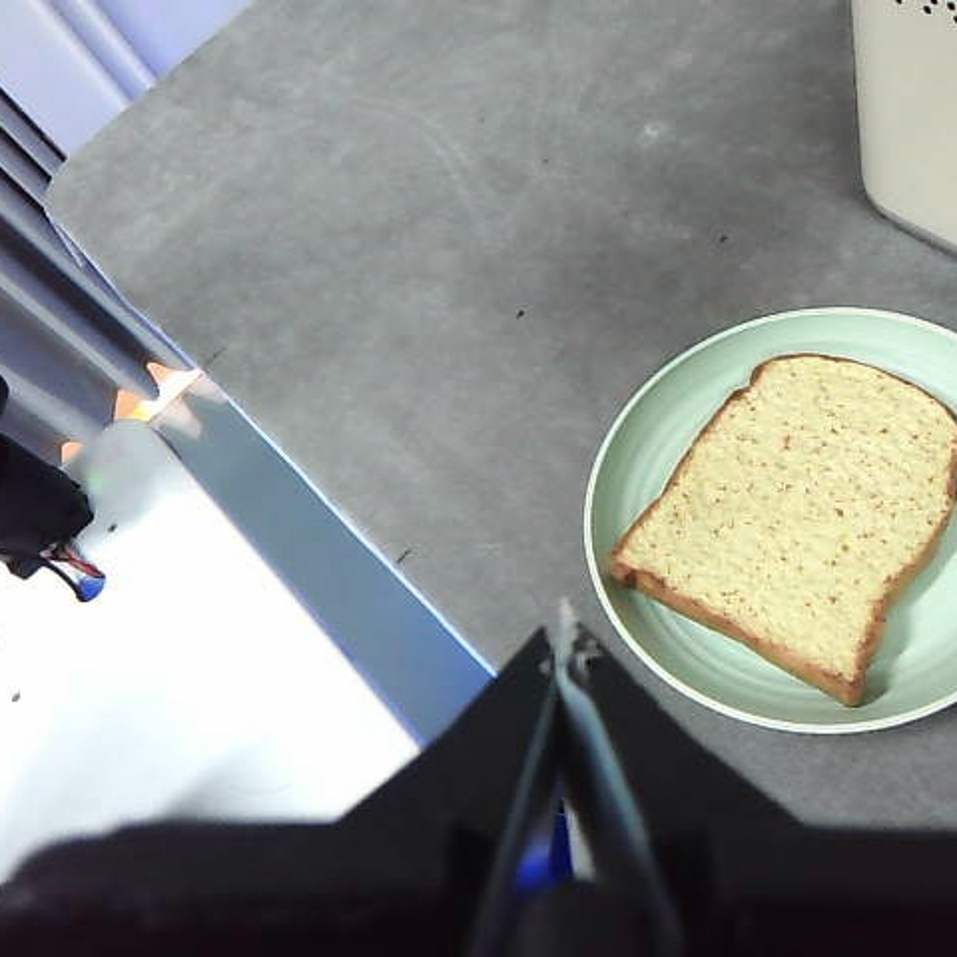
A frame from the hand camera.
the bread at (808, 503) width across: 0.110m.
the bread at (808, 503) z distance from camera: 0.380m.
